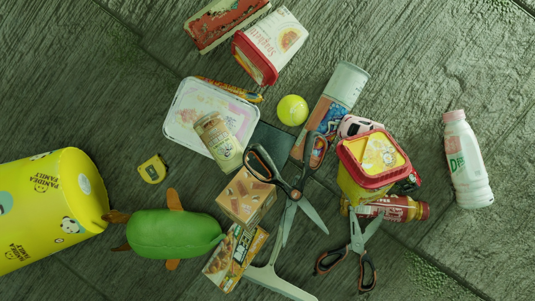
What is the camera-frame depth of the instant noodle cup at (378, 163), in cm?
73.5
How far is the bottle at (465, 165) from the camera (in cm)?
77.4
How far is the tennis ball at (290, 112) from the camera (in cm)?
78.2
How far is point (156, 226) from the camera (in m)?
0.759
